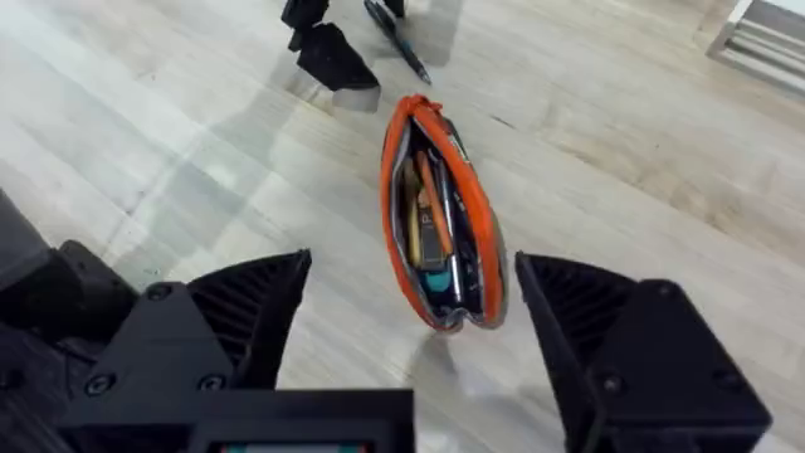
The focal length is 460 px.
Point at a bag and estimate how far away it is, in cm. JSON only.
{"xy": [440, 214], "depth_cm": 43.3}
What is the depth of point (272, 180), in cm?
52.7
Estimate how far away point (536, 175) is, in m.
0.474
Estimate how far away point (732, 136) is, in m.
0.450
